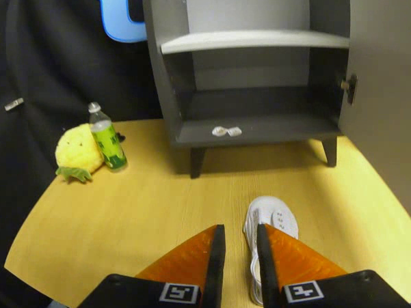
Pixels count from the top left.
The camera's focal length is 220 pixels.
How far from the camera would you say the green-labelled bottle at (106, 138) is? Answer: approx. 51.1 cm
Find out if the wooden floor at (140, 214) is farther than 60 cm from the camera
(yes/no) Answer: no
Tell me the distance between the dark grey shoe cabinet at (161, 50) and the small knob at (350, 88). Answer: approx. 34.4 cm
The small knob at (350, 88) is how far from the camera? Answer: approx. 32.8 cm
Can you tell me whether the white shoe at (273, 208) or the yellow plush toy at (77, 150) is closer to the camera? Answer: the white shoe
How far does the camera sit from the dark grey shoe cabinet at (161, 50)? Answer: approx. 32.5 cm
